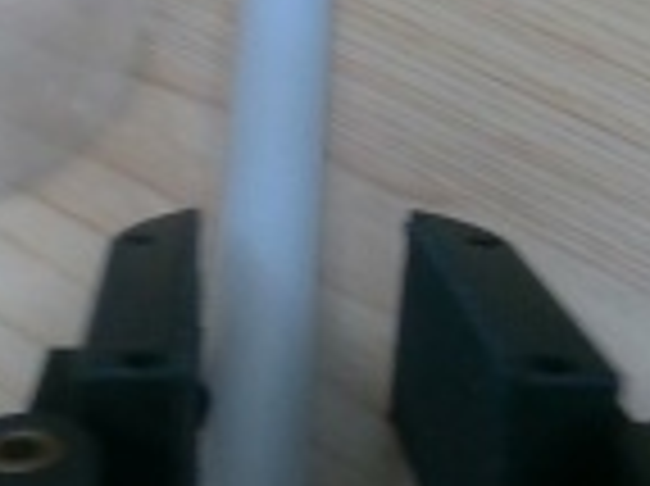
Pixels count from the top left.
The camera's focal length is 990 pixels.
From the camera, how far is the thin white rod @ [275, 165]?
0.113 m

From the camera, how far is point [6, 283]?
0.119 m

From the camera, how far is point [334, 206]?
0.127 m

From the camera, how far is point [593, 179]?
0.131 m

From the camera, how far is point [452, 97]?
0.134 m

